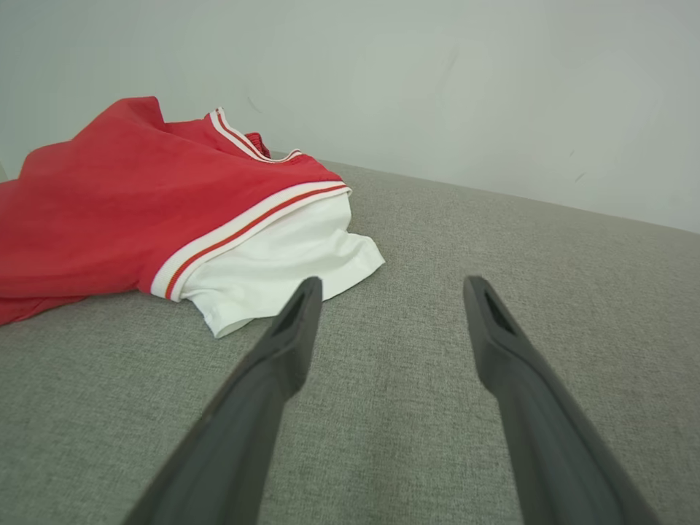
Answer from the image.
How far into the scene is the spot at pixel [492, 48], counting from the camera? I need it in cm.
~47.3 centimetres
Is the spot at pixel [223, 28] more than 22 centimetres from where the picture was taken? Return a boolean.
True
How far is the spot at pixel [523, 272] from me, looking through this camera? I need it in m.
~0.271 metres
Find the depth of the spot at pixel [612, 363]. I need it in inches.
~8.3 inches
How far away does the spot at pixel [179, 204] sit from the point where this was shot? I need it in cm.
~23.7 centimetres
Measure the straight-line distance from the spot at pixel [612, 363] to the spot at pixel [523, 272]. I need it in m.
~0.088 metres
